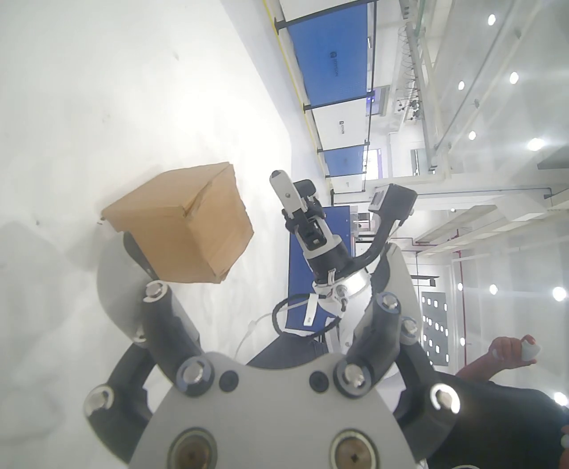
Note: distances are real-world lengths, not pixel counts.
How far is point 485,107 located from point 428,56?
1.680 meters

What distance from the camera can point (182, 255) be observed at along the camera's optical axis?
6.35 inches

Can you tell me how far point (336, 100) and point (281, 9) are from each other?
1.517m

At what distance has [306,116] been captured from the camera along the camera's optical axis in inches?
152.74

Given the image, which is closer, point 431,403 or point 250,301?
point 431,403

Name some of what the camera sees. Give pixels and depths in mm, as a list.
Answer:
- box [177,221]: 143 mm

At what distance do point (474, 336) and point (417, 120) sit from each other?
5844 mm

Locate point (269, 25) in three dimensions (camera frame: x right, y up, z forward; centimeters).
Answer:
(-8.3, 248.9, 239.3)

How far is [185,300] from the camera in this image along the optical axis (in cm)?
25.0

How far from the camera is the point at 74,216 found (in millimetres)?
148

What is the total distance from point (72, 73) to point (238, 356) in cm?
40.4

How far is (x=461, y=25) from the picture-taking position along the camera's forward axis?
367.4 centimetres

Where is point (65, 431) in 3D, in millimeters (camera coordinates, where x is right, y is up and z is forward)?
(-150, -140, 130)

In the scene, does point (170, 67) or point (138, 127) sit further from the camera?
point (170, 67)

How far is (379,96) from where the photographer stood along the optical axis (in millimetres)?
5208

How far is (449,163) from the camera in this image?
5449mm

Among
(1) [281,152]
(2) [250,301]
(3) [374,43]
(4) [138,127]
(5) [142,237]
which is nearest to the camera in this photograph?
(5) [142,237]

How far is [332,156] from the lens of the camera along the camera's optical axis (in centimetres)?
497.6
